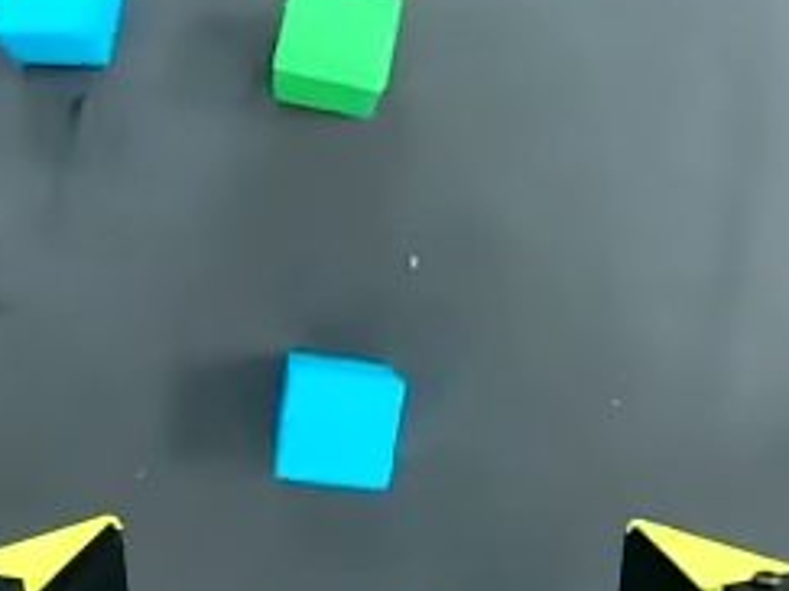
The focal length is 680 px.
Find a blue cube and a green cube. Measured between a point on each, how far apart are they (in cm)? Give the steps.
Blue cube: pixel (336, 430), depth ≈ 17.4 cm
Green cube: pixel (336, 40), depth ≈ 17.1 cm
Difference in the image plane ≈ 10.1 cm
Depth difference = 17.4 - 17.1 = 0.3 cm
Straight-line distance = sqrt(difference in the image plane^2 + depth difference^2) = sqrt(10.1^2 + 0.3^2) = 10.1 cm
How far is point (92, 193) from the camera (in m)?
0.19
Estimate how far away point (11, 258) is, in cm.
18.8
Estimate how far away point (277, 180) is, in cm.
19.9
